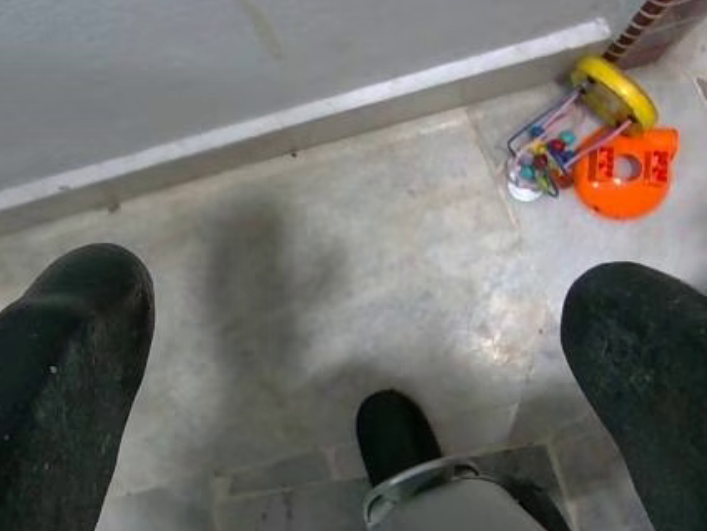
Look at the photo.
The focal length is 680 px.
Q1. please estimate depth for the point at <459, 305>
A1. 67.1 cm

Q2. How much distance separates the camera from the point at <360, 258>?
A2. 68.0 cm

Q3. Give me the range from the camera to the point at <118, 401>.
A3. 8.8 cm

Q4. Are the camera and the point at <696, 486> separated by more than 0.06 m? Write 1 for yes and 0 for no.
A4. 1

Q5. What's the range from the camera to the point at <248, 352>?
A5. 68.0 cm

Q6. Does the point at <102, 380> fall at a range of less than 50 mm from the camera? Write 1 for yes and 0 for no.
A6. 0

